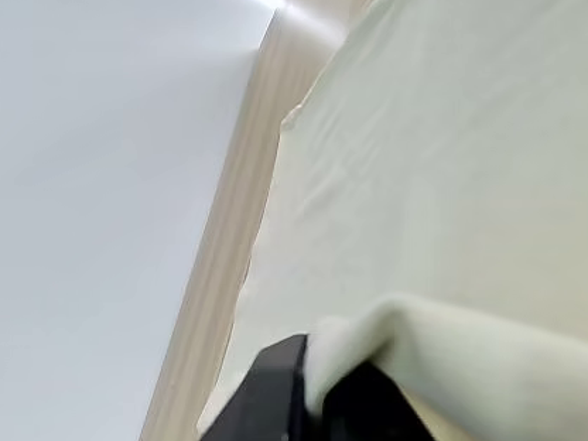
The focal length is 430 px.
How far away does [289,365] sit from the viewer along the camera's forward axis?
69 mm

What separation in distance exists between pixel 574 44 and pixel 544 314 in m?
0.098

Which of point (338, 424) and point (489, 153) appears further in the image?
point (489, 153)

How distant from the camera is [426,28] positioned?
0.847 ft

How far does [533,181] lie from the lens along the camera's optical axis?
0.141 metres

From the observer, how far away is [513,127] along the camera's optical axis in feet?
0.528

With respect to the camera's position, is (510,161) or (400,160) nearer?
(510,161)

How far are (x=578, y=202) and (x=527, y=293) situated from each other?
30mm

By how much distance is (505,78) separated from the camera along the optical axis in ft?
0.583

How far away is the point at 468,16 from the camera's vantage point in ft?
0.731

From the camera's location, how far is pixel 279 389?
6.4 cm

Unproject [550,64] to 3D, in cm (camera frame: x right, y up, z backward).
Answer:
(9.1, 5.4, -16.0)

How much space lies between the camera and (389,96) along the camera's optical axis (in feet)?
0.861

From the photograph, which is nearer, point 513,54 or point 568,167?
point 568,167

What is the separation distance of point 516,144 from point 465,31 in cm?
8.9

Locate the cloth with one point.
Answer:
(523, 383)

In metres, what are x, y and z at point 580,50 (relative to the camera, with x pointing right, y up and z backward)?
(0.096, 0.056, -0.151)
